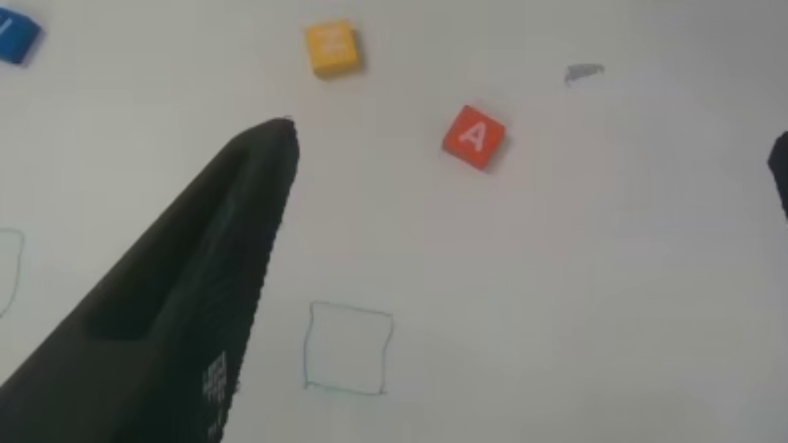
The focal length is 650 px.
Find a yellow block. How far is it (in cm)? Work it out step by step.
Pixel: (332, 38)
Edges: (325, 22), (338, 72)
Apparent size = √((338 - 325)² + (72 - 22)²) = 52 px
Physical size ≈ 3.4 cm
Distance from the camera = focal length × physical size / apparent size = 650 × 3.4 / 52 = 42.5 cm
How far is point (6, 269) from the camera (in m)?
0.378
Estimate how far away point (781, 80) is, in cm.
45.1
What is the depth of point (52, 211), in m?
0.388
